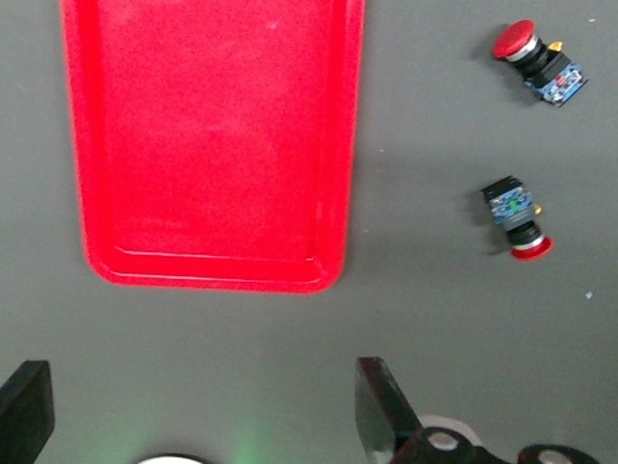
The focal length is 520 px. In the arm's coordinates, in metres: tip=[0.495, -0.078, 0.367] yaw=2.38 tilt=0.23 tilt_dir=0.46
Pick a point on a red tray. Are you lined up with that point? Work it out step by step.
Red tray: pixel (216, 110)
Where the gripper would land: (257, 147)
Error right in the image ~ -0.039 m
Error up in the image ~ 0.037 m
Image right, in the arm's axes = (cos(yaw), sin(yaw)) = (cos(2.38), sin(2.38)) = (-0.724, 0.690)
Image up, in the arm's axes = (-sin(yaw), cos(yaw)) = (-0.690, -0.724)
Move = error right * image right + error up * image up = -0.039 * (-0.724, 0.690) + 0.037 * (-0.690, -0.724) = (0.003, -0.054) m
Target = tip + move = (0.495, -0.078) + (0.003, -0.054) = (0.498, -0.132) m
Length of the move = sqrt(0.003**2 + (-0.054)**2) = 0.054 m
Lined up (within 0.02 m)? 0.054 >= 0.02, so no
